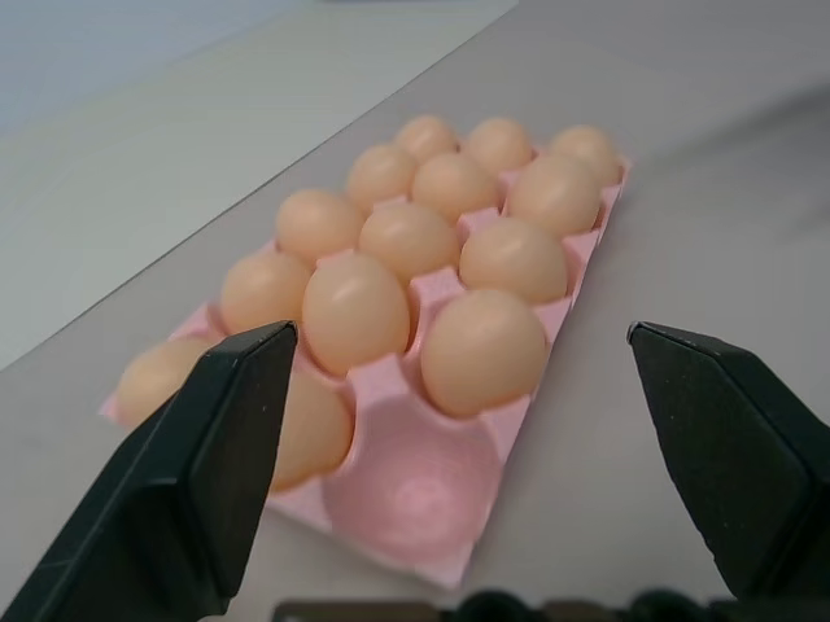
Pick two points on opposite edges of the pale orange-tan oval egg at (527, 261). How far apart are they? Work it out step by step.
Physical span ≈ 4.1 cm
Edges: (464, 246), (567, 272)
Apparent span = √((567 − 464)² + (272 − 246)²) = 106 px
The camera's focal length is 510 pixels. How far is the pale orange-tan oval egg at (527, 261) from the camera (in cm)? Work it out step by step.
Depth = focal length × physical span ÷ apparent span = 510 × 4.1 ÷ 106 = 19.7 cm
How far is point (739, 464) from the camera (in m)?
0.071
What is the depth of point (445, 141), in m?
0.285
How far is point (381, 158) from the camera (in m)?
0.259
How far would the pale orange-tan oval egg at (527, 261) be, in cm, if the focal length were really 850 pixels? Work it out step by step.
Depth = focal length × physical span ÷ apparent span = 850 × 4.1 ÷ 106 = 32.9 cm
